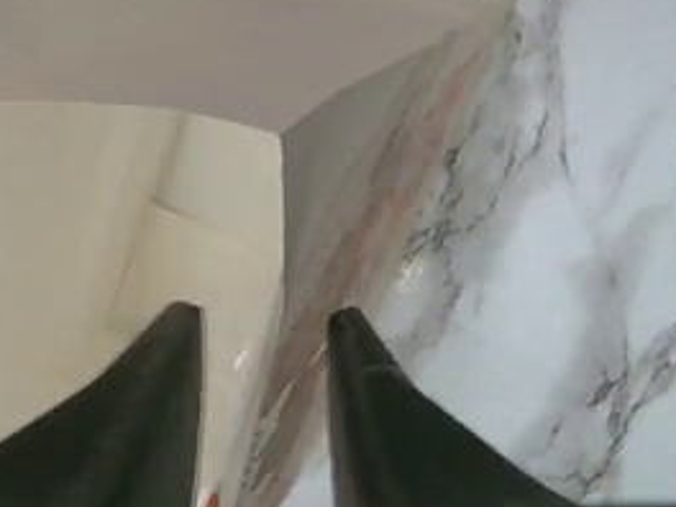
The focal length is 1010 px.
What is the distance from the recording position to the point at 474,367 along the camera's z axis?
429mm

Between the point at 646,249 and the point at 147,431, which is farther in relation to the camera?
the point at 646,249

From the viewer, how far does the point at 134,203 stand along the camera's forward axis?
1.416ft

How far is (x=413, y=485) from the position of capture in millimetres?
82

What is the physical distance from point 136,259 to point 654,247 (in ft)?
0.72

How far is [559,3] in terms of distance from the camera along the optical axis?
14.82 inches

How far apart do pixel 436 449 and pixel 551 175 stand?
318 millimetres

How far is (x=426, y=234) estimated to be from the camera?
416 millimetres

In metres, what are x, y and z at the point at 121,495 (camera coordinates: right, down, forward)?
(-0.019, 0.021, 0.088)

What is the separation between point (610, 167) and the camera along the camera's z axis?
391 mm

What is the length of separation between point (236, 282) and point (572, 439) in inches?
6.18

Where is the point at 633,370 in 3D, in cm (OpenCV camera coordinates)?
(12.0, 4.7, 41.3)

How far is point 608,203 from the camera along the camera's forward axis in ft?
1.30

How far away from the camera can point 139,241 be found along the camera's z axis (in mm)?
443

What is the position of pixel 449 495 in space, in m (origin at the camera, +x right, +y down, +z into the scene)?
(0.009, 0.019, 0.080)

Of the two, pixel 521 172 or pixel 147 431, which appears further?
pixel 521 172

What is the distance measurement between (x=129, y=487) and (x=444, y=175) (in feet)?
1.07

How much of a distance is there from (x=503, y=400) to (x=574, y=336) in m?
0.04

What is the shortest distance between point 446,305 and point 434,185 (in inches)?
2.04

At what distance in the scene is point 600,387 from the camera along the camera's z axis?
419 mm
